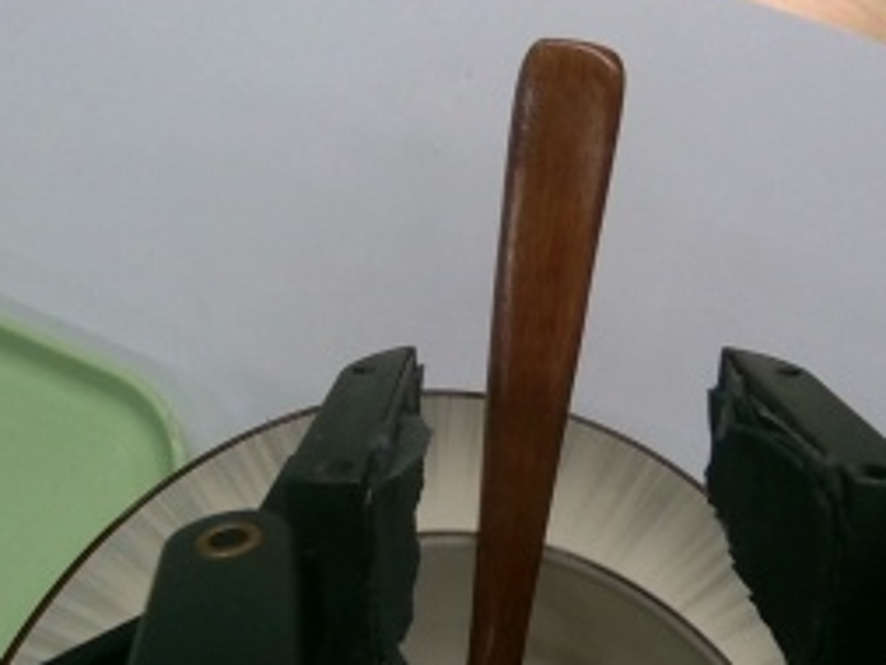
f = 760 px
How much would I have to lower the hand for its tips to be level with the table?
9.5cm

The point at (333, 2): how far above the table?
0.0cm

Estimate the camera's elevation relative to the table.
19.8cm

